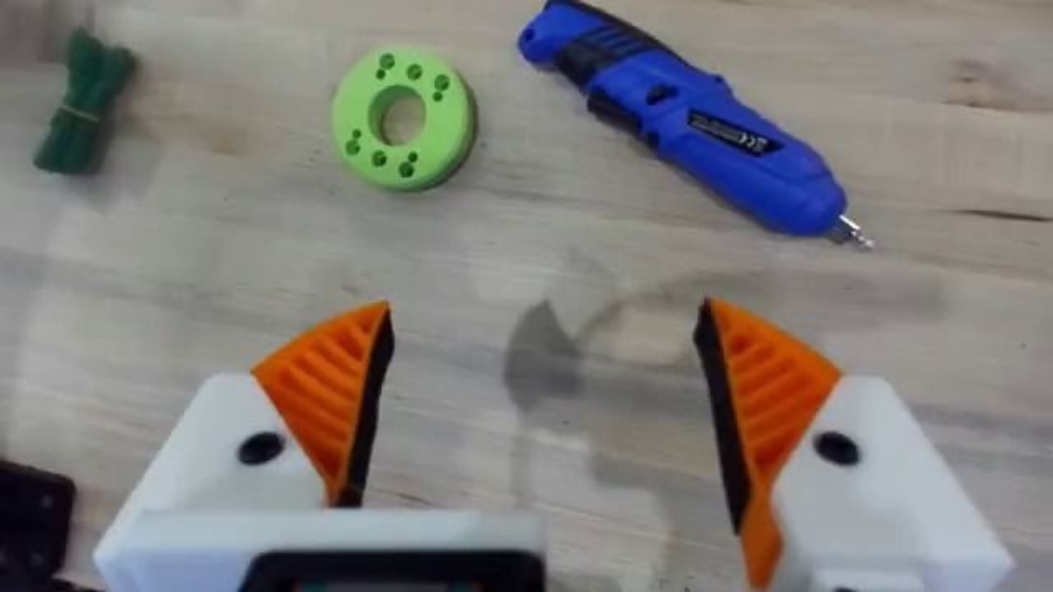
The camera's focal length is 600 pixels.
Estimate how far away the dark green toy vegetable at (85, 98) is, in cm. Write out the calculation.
Actual size: about 9.2 cm
Opposite edges: (61, 173), (103, 45)
Apparent size = sqrt((103 - 61)^2 + (173 - 45)^2) = 135 px
Distance = focal length * actual size / apparent size = 600 * 9.2 / 135 = 40.9 cm
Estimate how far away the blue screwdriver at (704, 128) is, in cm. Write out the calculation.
Actual size: about 4.8 cm
Opposite edges: (680, 166), (730, 89)
Apparent size = sqrt((730 - 680)^2 + (166 - 89)^2) = 92 px
Distance = focal length * actual size / apparent size = 600 * 4.8 / 92 = 31.3 cm
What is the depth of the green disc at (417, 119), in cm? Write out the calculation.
Actual size: about 9.1 cm
Opposite edges: (331, 119), (474, 119)
Apparent size = 474 - 331 = 143 px
Distance = focal length * actual size / apparent size = 600 * 9.1 / 143 = 38.2 cm
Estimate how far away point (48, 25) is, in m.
0.437
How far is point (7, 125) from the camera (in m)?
0.441
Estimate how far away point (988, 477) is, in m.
0.333
